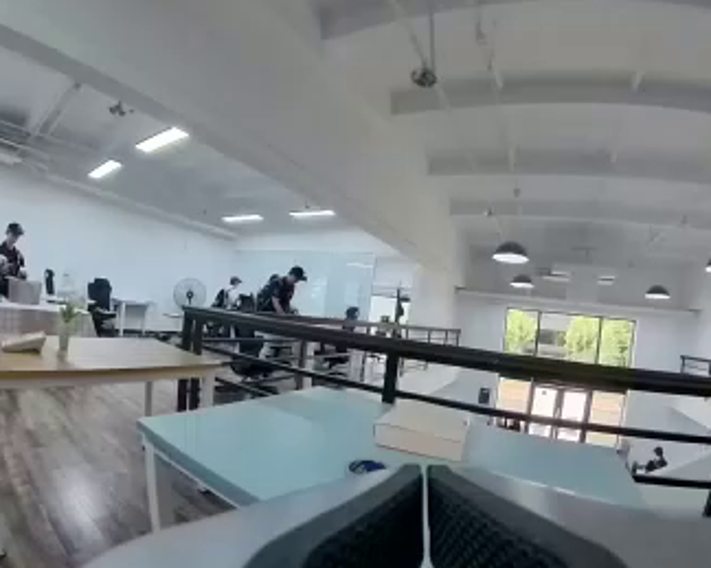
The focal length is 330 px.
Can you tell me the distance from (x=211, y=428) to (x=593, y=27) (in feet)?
12.416

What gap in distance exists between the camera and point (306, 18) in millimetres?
2562

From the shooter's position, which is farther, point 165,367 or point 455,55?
point 455,55

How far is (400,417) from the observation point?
88.2 centimetres

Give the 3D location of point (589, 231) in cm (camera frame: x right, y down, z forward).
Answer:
(433.3, -107.6, 524.0)

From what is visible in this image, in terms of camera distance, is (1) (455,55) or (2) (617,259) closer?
(1) (455,55)

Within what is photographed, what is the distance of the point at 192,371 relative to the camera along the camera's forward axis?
1562mm

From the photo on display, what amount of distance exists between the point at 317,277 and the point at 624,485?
5.349 m

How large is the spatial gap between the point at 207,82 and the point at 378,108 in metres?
2.319

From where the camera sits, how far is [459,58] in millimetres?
2941

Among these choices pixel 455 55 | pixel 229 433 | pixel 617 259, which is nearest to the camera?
pixel 229 433

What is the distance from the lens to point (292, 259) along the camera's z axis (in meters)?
5.891

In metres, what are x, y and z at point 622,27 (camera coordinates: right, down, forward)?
(2.163, -2.319, 1.903)

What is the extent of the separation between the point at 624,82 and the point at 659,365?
5069 mm

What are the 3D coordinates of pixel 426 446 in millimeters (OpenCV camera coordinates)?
(171, 412, 762)

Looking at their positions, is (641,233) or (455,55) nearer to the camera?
(455,55)

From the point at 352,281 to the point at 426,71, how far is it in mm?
3655

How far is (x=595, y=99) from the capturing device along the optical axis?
2672 millimetres

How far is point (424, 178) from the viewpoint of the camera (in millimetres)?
5168

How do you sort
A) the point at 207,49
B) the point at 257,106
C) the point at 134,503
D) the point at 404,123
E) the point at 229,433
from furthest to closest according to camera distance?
1. the point at 404,123
2. the point at 257,106
3. the point at 207,49
4. the point at 134,503
5. the point at 229,433

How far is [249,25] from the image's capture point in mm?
2182

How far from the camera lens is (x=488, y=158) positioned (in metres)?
4.595

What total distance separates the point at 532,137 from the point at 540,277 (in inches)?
111.20
